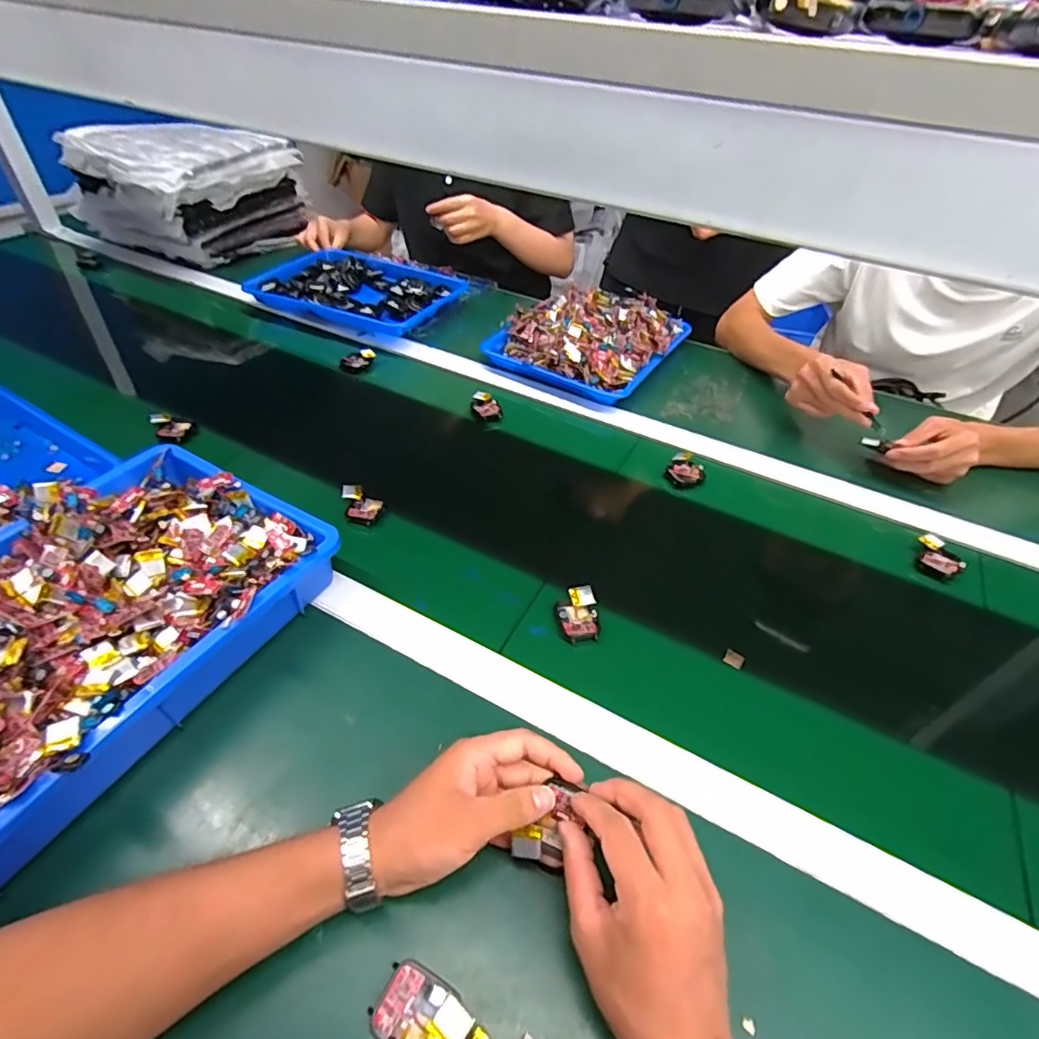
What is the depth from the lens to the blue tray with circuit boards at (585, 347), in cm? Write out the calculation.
Edge pixels: (480, 350), (690, 328)
Physical span across the line of sight ≈ 34.3 cm
Span in the image = √((690 - 480)² + (350 - 328)²) = 211 px
Focal length ≈ 550 px
Distance = focal length · physical span / span in the image = 550 · 34.3 / 211 = 89.4 cm
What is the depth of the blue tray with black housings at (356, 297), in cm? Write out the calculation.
Edge pixels: (243, 283), (468, 288)
Physical span across the line of sight ≈ 40.8 cm
Span in the image = √((468 - 243)² + (288 - 283)²) = 225 px
Distance = focal length · physical span / span in the image = 550 · 40.8 / 225 = 99.7 cm
